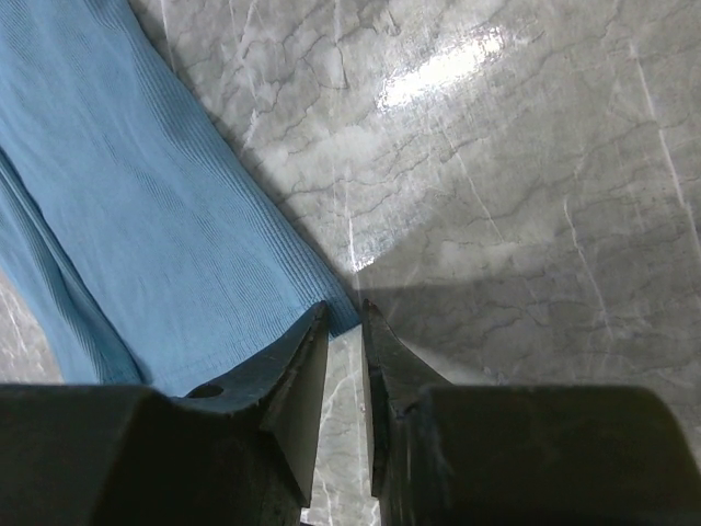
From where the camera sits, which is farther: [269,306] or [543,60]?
[269,306]

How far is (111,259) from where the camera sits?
235 millimetres

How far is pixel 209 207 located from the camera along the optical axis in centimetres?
17.3

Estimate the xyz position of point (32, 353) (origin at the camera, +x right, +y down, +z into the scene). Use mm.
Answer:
(-290, 82, 378)

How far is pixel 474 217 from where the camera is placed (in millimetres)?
119

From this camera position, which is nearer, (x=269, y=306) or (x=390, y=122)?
(x=390, y=122)

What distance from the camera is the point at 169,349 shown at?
235 millimetres

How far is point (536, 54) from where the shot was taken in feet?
0.32

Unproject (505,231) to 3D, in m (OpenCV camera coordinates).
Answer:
(0.040, -0.008, 0.116)

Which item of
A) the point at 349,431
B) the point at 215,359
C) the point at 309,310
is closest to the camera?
the point at 309,310

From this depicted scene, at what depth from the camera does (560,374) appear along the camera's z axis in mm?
122

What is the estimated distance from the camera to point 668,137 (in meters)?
0.09

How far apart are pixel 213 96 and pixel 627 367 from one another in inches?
6.20

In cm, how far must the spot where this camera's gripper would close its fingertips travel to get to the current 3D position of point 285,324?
3.7

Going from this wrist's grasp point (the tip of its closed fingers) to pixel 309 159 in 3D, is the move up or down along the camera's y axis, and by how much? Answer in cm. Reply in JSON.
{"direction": "up", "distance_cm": 5.2}

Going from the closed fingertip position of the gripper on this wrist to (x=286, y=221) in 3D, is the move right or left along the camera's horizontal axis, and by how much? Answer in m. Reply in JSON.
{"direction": "left", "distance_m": 0.021}

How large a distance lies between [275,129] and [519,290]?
3.69 inches

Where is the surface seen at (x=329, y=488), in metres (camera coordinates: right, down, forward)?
(-0.014, 0.109, 0.206)

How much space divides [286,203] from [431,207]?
0.182 feet

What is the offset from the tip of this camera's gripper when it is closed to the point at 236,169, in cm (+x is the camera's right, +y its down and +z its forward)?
(-4.0, -5.2, 0.8)

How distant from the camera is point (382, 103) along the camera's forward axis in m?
0.12

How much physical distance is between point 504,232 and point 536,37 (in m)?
0.05

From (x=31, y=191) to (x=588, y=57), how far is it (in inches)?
11.55

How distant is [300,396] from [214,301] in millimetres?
106

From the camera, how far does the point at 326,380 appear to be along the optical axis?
6.98 inches

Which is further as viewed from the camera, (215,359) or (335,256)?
(215,359)

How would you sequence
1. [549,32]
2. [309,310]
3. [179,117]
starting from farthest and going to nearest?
[179,117] → [309,310] → [549,32]
